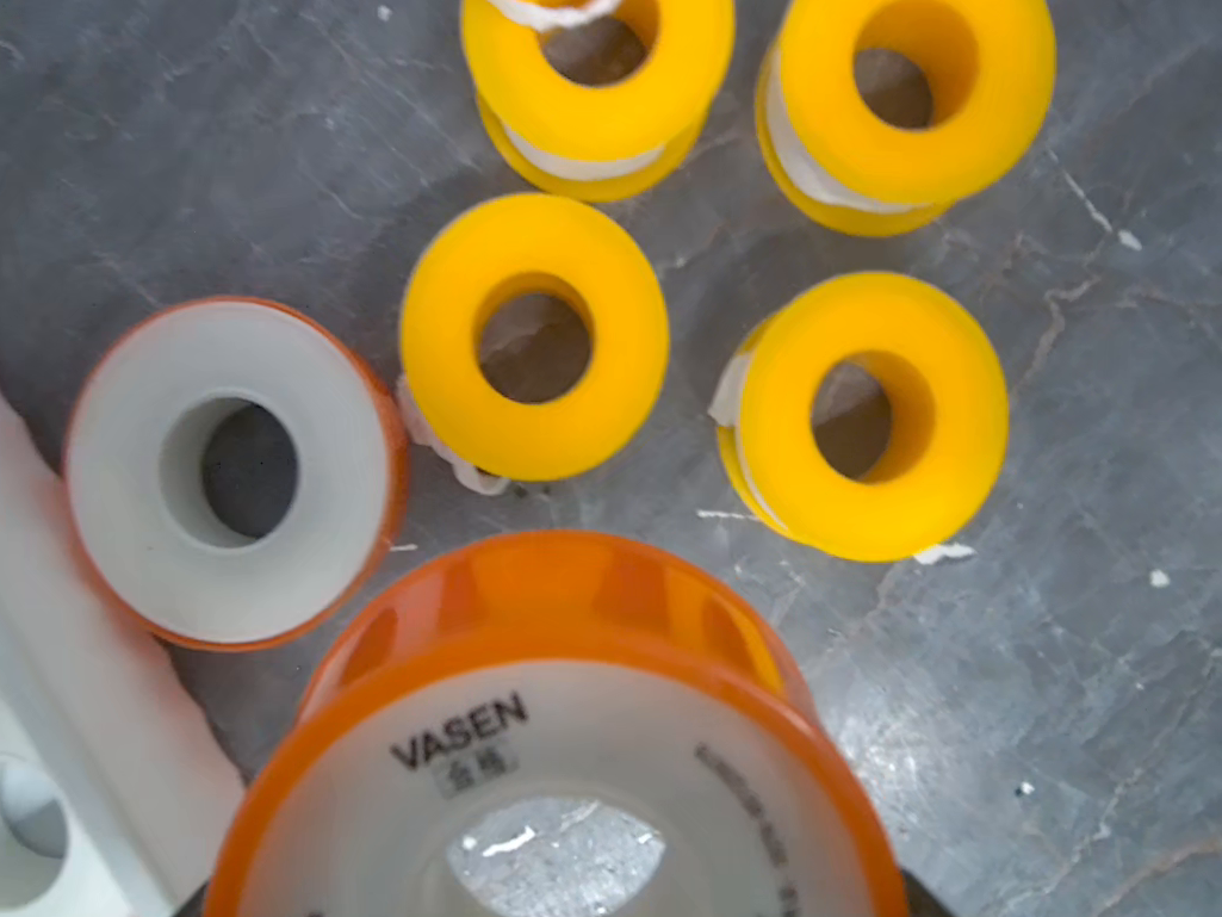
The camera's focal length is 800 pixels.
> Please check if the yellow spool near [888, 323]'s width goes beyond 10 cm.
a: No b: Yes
a
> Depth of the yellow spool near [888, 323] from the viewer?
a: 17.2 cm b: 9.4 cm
a
